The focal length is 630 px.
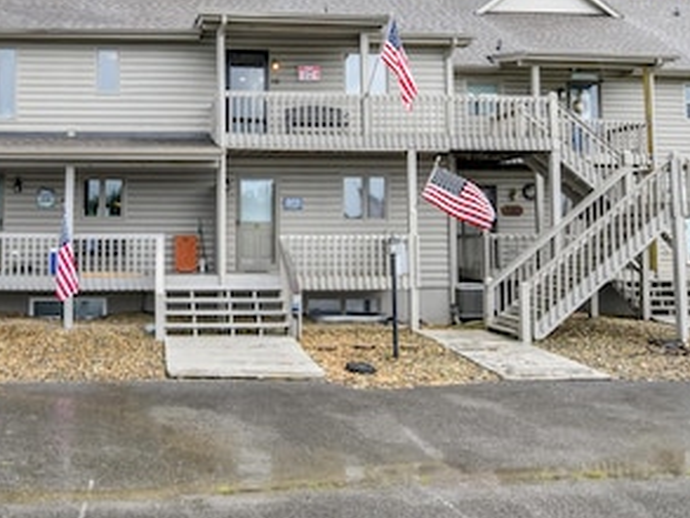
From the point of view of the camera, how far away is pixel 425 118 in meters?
13.7

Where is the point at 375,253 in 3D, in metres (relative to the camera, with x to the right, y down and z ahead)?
(0.50, -0.17, 13.42)

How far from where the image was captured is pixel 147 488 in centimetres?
520

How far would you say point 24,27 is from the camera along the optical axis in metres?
11.9

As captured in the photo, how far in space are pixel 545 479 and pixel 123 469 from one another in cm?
361

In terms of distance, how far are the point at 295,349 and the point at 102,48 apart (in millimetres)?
7810

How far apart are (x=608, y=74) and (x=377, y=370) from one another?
37.5 feet

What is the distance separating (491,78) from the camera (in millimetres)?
16582

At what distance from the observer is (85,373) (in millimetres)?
8503

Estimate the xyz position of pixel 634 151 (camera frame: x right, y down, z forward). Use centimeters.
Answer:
(611, -248, 1559)

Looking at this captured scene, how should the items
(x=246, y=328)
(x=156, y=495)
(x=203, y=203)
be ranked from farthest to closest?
(x=203, y=203) > (x=246, y=328) > (x=156, y=495)

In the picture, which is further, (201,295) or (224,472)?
(201,295)

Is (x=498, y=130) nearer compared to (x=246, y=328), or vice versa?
(x=246, y=328)

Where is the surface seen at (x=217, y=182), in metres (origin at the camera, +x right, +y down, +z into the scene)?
(-2.66, -1.58, 12.86)

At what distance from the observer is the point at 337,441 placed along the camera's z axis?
22.2 feet

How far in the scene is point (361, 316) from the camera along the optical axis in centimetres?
1389

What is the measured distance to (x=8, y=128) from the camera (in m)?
12.2

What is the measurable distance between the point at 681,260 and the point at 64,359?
421 inches

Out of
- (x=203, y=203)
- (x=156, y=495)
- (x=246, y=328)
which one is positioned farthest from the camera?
(x=203, y=203)

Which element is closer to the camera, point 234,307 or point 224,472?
point 224,472

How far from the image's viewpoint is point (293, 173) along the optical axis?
14.0 metres

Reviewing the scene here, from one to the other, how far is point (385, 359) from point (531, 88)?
29.6 ft

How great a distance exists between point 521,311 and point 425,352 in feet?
6.99
